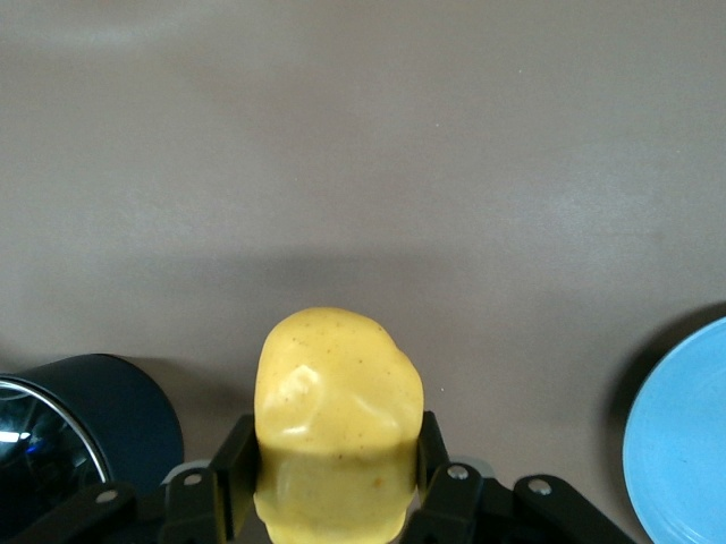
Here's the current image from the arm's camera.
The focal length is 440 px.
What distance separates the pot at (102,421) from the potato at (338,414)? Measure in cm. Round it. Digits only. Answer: 25
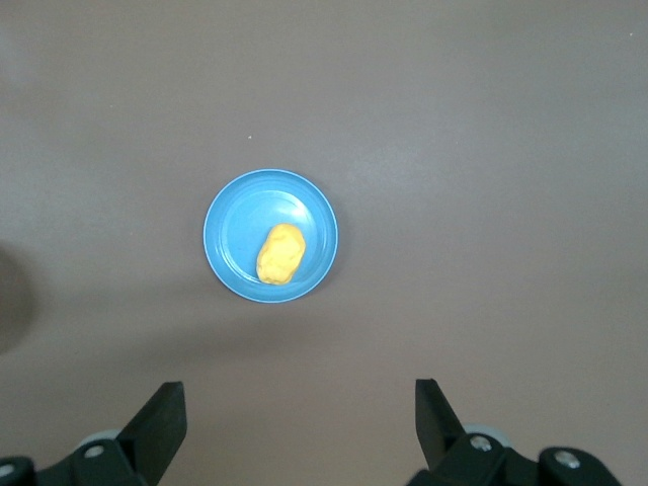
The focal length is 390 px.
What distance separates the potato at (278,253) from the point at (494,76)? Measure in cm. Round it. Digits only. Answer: 42
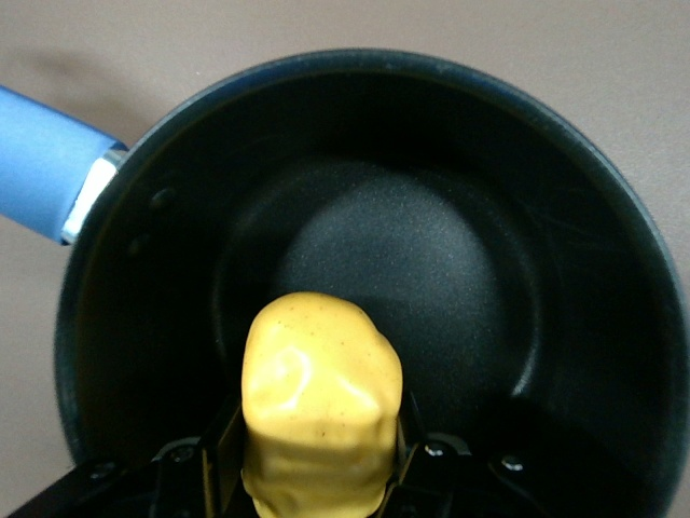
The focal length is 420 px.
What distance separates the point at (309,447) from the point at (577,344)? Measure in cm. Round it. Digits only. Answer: 10
